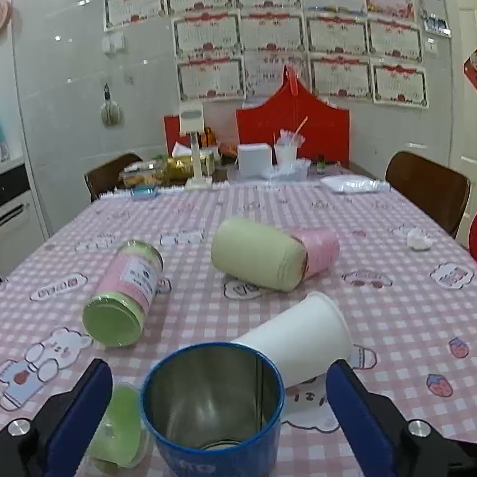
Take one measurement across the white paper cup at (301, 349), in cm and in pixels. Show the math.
Real span ≈ 6.1 cm
Edges: (279, 313), (317, 375)
Span in pixels = √((317 − 279)² + (375 − 313)²) = 73 px
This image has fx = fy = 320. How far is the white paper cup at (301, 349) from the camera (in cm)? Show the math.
Distance = focal length × real span ÷ span in pixels = 320 × 6.1 ÷ 73 = 26.7 cm
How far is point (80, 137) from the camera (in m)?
1.308
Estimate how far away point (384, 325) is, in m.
0.326
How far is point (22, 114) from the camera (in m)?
1.247
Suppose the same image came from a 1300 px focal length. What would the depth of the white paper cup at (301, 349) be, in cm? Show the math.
Distance = focal length × real span ÷ span in pixels = 1300 × 6.1 ÷ 73 = 108.6 cm
